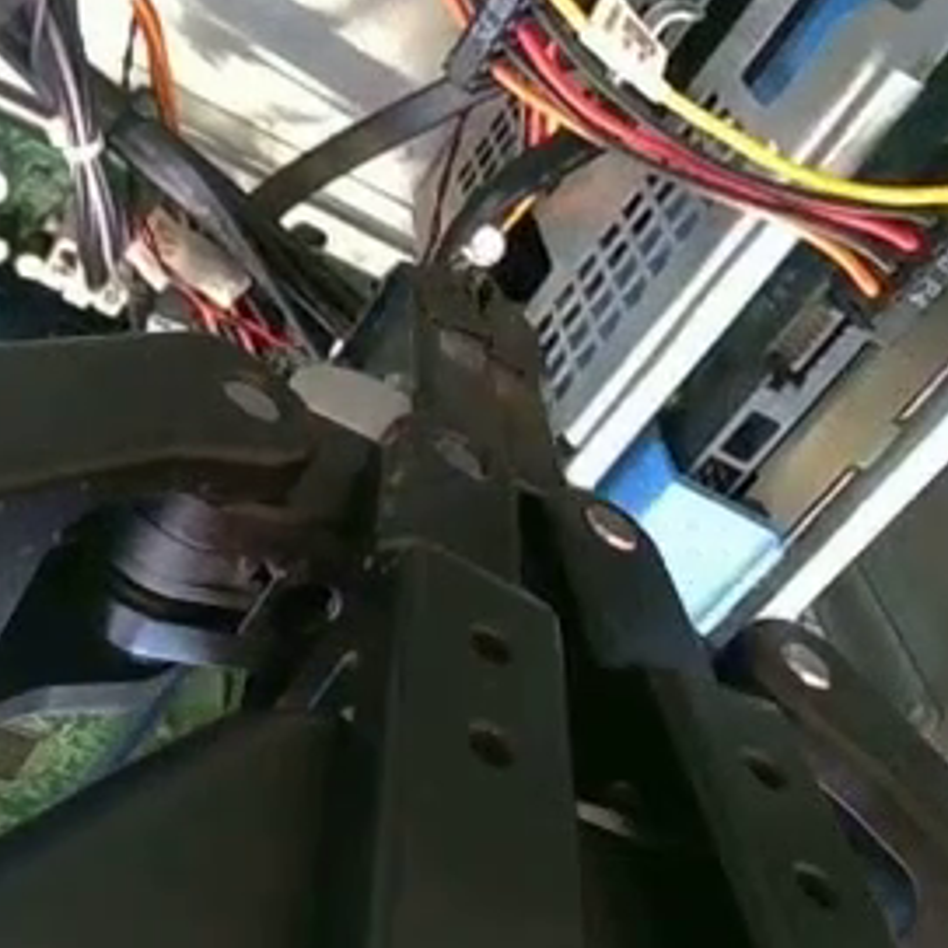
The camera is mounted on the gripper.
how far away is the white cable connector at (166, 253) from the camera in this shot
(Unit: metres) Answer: Estimated at 0.273 m.
